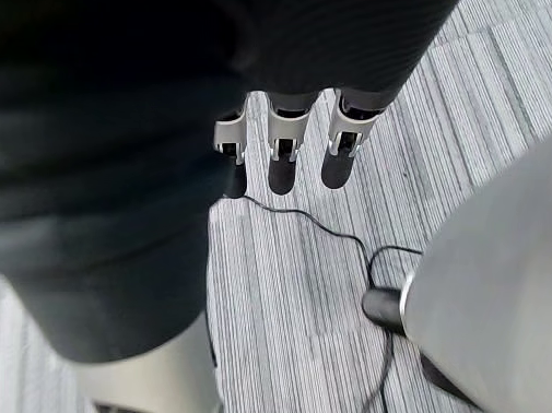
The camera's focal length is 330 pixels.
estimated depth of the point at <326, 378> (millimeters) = 540
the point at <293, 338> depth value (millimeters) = 570
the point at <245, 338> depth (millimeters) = 597
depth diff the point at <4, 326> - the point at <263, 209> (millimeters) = 170
